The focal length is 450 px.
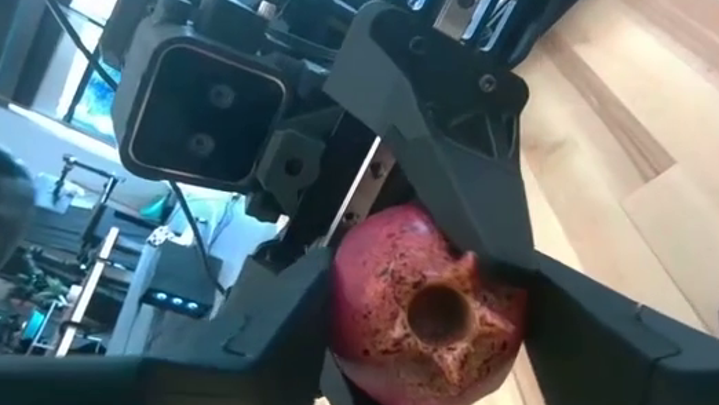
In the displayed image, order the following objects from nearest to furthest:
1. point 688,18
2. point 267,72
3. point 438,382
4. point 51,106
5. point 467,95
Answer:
point 438,382
point 467,95
point 267,72
point 688,18
point 51,106

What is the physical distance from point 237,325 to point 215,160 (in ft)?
0.35

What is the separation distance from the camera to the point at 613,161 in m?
0.32

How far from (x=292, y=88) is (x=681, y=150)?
0.27 m

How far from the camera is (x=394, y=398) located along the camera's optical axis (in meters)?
0.09

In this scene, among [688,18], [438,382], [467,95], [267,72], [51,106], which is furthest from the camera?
[51,106]

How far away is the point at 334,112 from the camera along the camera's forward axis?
0.512ft

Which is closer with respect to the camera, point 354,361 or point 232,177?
point 354,361

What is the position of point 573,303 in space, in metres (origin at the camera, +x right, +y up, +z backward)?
(0.037, -0.017, -0.075)

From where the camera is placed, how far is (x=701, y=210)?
0.841ft

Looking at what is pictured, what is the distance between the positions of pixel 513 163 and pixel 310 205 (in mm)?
77

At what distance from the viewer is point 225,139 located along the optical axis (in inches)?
6.29

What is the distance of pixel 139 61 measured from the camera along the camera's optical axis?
150mm

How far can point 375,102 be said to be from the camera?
0.12 m

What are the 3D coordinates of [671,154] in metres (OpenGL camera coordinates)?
(0.211, 0.032, -0.286)

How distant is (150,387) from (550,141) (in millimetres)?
396

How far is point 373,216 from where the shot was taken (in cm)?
10.4

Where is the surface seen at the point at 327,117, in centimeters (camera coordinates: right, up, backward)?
(-1.1, 3.0, -15.7)

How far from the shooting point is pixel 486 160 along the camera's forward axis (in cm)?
10.7

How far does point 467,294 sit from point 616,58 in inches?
14.16

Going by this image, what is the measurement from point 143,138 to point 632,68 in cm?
35.6

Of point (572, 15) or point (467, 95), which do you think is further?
point (572, 15)

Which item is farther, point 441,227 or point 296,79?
point 296,79
